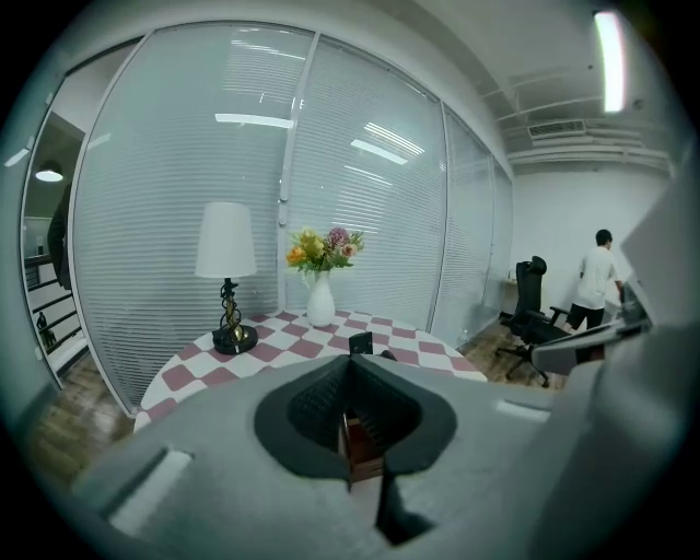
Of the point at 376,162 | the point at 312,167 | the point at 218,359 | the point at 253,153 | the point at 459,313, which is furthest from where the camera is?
the point at 459,313

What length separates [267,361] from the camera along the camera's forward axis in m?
0.359

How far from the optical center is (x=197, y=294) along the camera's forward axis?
50.8 centimetres

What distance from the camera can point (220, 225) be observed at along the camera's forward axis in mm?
302

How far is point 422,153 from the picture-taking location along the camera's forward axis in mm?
881

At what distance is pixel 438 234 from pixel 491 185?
4.459ft

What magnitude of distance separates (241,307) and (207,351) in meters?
0.272

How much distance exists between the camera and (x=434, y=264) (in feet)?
3.628

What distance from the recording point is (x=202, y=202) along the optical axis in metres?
0.465

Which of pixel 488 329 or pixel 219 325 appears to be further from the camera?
pixel 488 329

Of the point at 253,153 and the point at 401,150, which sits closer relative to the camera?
the point at 253,153

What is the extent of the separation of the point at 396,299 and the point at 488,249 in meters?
1.488

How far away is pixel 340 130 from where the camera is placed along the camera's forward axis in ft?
2.086

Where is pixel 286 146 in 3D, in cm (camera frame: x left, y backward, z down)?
(25.4, -54.3, -53.2)

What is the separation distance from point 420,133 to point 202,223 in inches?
50.81

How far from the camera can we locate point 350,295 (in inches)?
32.69

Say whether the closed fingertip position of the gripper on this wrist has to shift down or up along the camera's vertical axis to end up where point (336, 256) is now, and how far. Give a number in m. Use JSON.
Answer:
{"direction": "up", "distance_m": 0.115}

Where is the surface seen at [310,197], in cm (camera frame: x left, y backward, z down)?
(16.3, -64.9, -33.7)

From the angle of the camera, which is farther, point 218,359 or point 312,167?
point 312,167

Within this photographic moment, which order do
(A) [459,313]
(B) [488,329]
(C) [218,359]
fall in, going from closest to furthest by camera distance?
(C) [218,359]
(A) [459,313]
(B) [488,329]

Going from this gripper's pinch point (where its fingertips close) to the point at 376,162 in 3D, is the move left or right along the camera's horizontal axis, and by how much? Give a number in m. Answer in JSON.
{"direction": "right", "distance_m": 0.138}

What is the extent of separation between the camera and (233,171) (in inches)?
19.35

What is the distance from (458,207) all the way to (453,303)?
0.826 meters

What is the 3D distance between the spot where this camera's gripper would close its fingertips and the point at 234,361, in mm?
398

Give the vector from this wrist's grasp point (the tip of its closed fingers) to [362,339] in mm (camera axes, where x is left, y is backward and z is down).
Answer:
(-12, -120, 38)

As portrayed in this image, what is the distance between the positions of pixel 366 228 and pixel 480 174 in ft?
5.220

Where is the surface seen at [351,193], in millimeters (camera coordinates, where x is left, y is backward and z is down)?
(-14, -730, -397)
